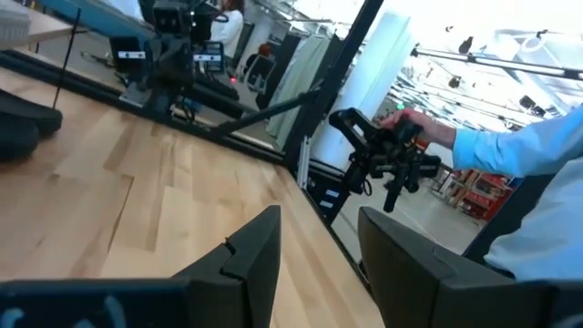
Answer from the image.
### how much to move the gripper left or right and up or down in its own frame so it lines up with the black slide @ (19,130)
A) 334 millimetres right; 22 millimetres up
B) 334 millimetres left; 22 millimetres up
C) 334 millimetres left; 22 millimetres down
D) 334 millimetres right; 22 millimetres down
C

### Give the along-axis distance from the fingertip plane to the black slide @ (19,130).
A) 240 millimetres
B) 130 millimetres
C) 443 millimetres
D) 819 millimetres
A

